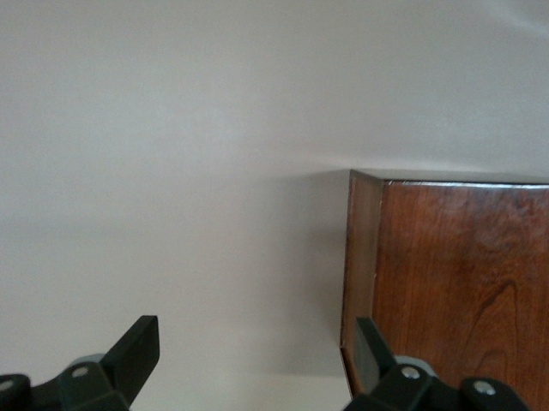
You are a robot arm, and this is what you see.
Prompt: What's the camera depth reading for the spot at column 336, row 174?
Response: 58.3 centimetres

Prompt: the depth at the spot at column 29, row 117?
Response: 58.9 centimetres

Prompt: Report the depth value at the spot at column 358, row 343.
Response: 15.1 centimetres

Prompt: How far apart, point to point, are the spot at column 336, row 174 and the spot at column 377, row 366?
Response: 48.7 centimetres

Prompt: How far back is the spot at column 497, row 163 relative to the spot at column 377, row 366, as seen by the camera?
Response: 45.3 centimetres

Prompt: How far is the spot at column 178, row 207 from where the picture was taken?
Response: 60.6 centimetres

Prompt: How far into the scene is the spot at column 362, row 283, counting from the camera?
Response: 46.0 centimetres

